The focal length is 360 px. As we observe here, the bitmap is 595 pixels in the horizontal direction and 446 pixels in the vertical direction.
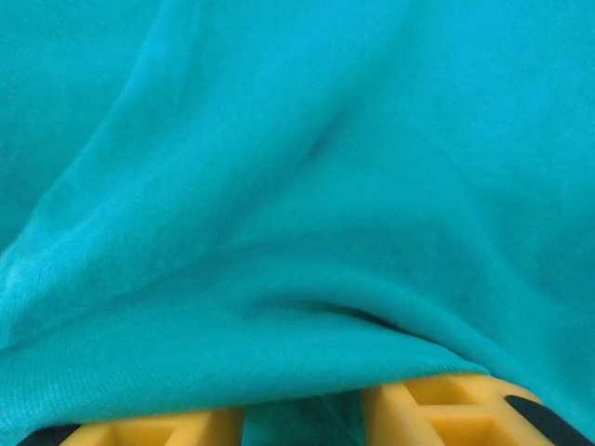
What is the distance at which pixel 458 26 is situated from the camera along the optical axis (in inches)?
4.73

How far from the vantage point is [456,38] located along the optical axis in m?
0.12

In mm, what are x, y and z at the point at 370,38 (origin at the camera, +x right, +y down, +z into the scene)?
(23, -59, 114)

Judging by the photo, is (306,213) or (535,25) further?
(535,25)

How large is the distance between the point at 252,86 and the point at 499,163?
77 millimetres

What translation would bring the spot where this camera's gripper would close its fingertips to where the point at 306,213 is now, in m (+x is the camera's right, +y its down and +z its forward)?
(0.001, -0.038, 0.007)

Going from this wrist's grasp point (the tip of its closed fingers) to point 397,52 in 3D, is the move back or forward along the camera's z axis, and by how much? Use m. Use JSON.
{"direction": "forward", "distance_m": 0.023}

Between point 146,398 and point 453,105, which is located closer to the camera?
point 146,398

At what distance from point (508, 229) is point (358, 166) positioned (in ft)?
0.15

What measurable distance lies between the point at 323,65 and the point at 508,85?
0.197ft

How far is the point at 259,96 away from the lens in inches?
4.30

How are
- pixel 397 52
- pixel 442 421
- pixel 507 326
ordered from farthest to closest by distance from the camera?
pixel 397 52, pixel 507 326, pixel 442 421

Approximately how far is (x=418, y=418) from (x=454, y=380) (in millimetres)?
17

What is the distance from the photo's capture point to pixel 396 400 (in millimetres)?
63

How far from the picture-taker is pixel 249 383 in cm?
6.8

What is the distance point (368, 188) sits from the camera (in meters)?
0.10

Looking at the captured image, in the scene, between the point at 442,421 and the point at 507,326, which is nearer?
the point at 442,421

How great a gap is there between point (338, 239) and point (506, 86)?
0.07 m

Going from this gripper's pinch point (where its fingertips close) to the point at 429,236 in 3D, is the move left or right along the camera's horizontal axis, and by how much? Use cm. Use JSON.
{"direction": "right", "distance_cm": 3.6}

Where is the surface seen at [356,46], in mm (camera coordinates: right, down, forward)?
(18, -55, 113)

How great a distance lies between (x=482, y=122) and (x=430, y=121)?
0.01 m

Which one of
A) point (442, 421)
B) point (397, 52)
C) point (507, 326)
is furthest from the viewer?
point (397, 52)

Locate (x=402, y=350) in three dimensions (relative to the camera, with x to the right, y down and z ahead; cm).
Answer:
(2.2, 2.7, 7.5)

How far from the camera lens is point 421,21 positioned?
11.9cm

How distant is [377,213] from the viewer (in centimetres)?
10.1

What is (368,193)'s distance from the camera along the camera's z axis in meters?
0.10

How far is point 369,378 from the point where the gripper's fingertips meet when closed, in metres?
0.03
